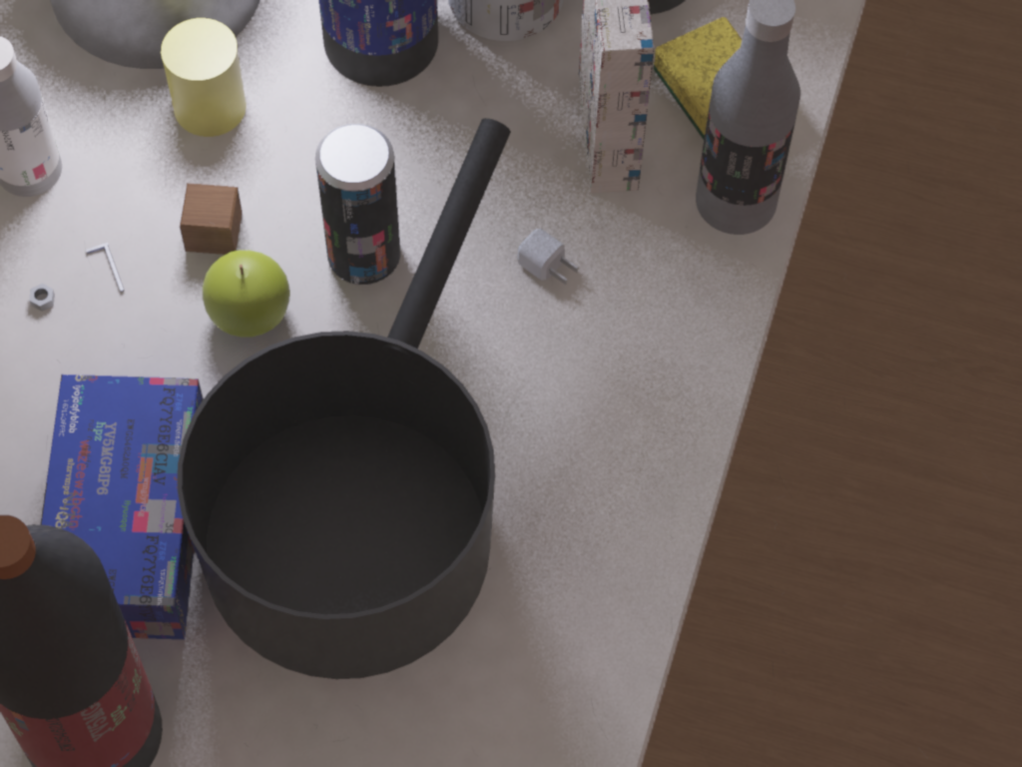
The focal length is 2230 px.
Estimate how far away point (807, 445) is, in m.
2.584
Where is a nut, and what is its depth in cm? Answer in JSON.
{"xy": [39, 292], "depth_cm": 158.8}
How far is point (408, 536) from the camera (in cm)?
150.4
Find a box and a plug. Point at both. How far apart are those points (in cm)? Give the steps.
Box: at (127, 489), depth ≈ 145.7 cm
Plug: at (543, 256), depth ≈ 158.1 cm
Difference across the image ≈ 31.6 cm
Depth difference = 158.1 - 145.7 = 12.4 cm
Total distance = sqrt(difference across the image^2 + depth difference^2) = sqrt(31.6^2 + 12.4^2) = 33.9 cm
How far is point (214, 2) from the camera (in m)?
1.640
